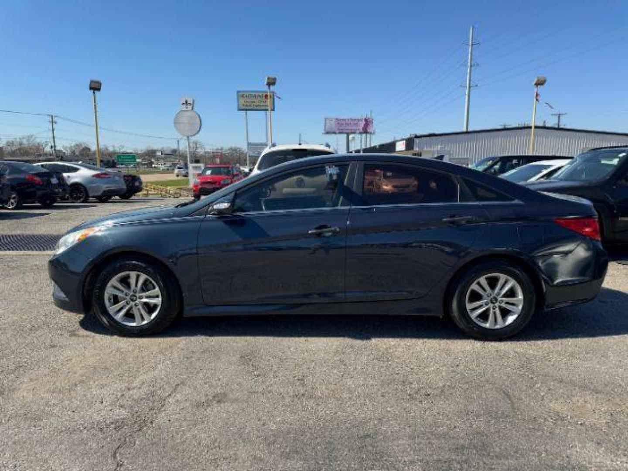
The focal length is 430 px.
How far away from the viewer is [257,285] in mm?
3652

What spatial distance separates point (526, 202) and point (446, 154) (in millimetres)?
38336

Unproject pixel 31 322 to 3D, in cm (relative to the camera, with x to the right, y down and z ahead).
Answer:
(-277, 85, 416)

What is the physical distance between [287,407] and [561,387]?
1.93m

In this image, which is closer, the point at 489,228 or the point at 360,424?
the point at 360,424

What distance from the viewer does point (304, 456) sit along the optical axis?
2293mm

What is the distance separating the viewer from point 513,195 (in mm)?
3748

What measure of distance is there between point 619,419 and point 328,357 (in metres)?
1.94

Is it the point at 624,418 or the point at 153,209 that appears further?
the point at 153,209

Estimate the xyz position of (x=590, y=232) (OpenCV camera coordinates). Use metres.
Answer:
(2.43, -0.03, 3.74)

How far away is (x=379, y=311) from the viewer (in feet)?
12.1

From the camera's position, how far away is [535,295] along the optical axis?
373cm

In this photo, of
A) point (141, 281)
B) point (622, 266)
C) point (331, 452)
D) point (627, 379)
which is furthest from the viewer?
point (622, 266)

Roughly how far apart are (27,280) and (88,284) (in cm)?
246

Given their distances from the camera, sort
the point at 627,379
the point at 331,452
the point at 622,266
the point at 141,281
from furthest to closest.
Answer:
the point at 622,266
the point at 141,281
the point at 627,379
the point at 331,452

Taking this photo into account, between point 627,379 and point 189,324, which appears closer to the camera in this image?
point 627,379

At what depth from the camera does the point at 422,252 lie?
360 centimetres

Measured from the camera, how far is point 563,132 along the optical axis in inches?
1656

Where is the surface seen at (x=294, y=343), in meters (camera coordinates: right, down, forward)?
(-0.17, 0.94, 3.68)

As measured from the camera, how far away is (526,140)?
4219 centimetres

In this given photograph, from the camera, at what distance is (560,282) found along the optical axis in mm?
3680

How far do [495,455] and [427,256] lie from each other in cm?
166

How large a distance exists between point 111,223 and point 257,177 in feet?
4.44
